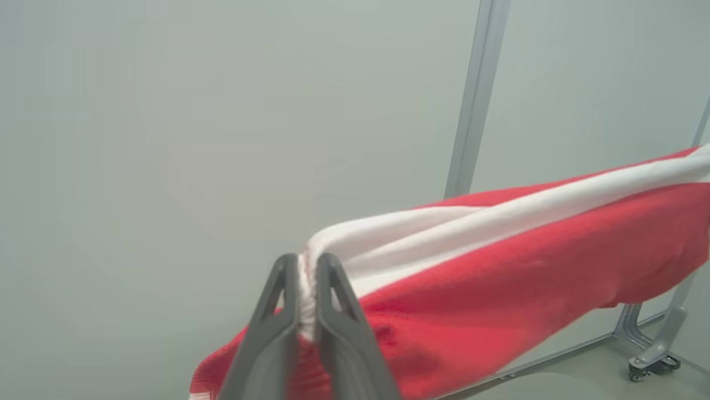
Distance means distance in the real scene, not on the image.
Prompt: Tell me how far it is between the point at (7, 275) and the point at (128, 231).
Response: 12.9 centimeters

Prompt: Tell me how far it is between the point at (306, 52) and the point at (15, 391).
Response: 51.6 centimeters

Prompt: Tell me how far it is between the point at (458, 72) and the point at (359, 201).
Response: 21.1 centimeters

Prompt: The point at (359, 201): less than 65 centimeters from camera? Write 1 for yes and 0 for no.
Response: 1

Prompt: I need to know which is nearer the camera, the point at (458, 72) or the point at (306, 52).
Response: The point at (306, 52)

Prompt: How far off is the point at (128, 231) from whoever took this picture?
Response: 37.4 centimeters

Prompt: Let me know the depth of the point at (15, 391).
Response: 36.7 centimeters

